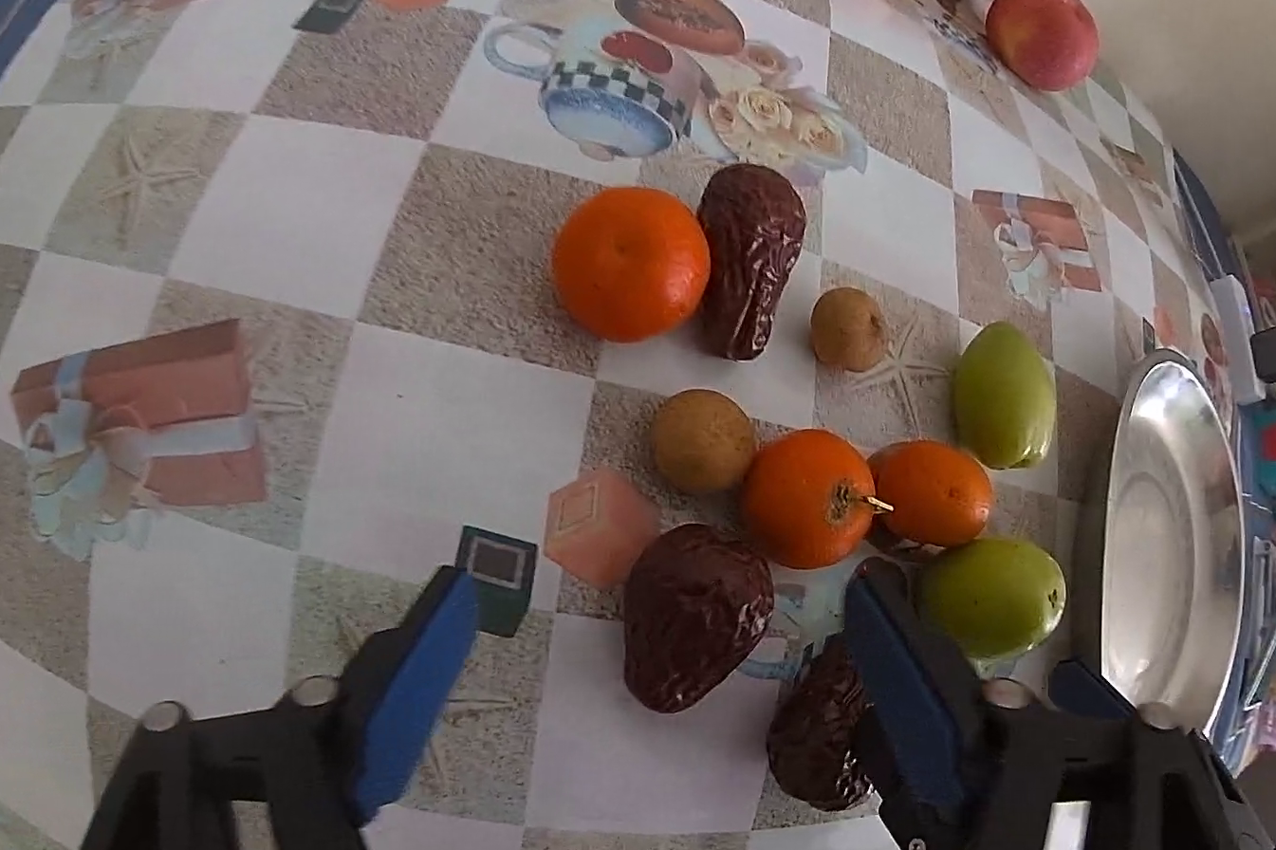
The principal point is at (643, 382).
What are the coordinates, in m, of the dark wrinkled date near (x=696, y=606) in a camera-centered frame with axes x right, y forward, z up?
0.009, 0.122, -0.042
